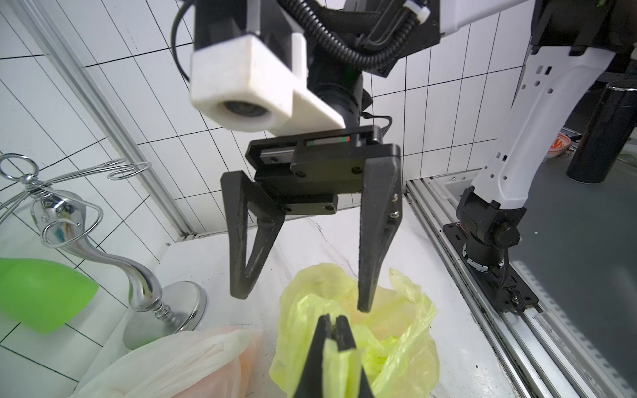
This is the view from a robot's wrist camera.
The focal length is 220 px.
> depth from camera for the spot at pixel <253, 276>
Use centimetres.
The z-distance from the camera to the spot at pixel <253, 276> is 16.3 centimetres.
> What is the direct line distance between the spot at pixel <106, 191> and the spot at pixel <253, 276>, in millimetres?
The distance of the spot at pixel <106, 191> from the spot at pixel <253, 276> is about 567 millimetres.
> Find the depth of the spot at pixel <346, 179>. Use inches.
In this image, the depth of the spot at pixel <346, 179> is roughly 6.1 inches.
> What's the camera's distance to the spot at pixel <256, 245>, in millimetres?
In this image, the depth of the spot at pixel <256, 245> is roughly 175 millimetres.
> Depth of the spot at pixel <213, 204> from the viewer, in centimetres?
Along the camera's viewing axis, the spot at pixel <213, 204> is 67.5 centimetres out.
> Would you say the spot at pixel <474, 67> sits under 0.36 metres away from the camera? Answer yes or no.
no
